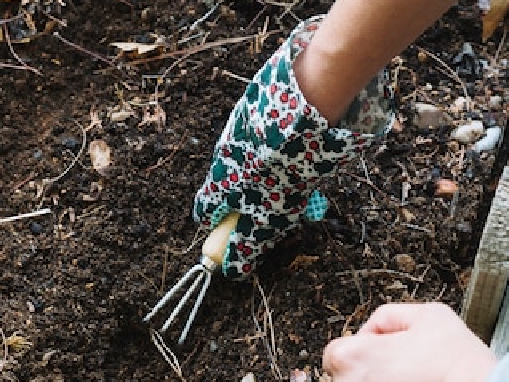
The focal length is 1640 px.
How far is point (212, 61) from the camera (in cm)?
129.7
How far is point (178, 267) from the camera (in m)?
1.227
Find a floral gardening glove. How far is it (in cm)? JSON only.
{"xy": [282, 155], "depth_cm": 112.4}
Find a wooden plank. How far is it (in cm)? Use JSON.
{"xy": [480, 323], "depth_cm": 105.6}
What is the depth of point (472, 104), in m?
1.315
